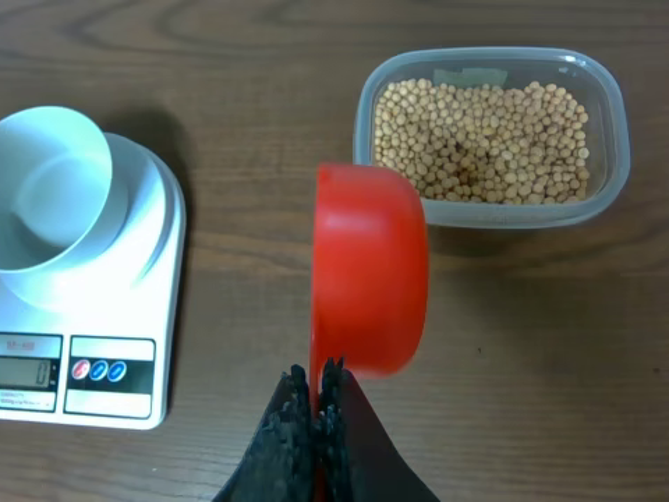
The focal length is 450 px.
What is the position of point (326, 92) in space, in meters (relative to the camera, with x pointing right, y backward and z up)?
(-0.007, -0.385, 0.135)

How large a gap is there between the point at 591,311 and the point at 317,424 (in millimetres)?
302

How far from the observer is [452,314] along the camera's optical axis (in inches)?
12.86

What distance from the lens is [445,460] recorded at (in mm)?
301

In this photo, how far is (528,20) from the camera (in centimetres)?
39.1

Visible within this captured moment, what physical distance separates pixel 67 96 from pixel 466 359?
1.358ft

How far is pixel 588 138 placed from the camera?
0.989 feet

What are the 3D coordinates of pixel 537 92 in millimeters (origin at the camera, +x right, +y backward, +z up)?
(135, -311, 106)

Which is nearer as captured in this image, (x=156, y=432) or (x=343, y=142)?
(x=156, y=432)

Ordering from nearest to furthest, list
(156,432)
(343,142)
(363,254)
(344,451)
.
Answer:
(344,451)
(363,254)
(156,432)
(343,142)

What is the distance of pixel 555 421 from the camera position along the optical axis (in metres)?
0.30

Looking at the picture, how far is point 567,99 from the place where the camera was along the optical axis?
309 mm

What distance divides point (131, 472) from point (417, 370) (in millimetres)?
214

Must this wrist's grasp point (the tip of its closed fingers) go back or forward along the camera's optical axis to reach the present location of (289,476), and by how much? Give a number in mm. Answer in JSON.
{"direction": "back", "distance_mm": 31}

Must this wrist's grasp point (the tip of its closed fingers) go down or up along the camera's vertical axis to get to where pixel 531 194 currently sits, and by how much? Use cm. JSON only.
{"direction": "up", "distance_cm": 7.0}

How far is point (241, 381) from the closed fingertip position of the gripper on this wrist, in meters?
0.24

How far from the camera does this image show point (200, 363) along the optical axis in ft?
1.08

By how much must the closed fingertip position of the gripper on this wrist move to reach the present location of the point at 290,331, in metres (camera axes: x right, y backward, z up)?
(-0.026, -0.236, -0.024)

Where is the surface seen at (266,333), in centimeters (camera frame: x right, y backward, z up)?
(-5.0, -33.1, -6.1)

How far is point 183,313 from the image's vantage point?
0.34m

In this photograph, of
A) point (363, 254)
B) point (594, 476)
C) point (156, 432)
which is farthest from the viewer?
point (156, 432)

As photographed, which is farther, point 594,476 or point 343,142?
point 343,142

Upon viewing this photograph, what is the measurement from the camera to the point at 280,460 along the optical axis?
0.218 feet

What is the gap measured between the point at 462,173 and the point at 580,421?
17.8 cm

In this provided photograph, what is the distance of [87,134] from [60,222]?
72 mm

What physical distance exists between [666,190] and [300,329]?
28.4 centimetres

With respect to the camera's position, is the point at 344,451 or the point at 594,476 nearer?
the point at 344,451
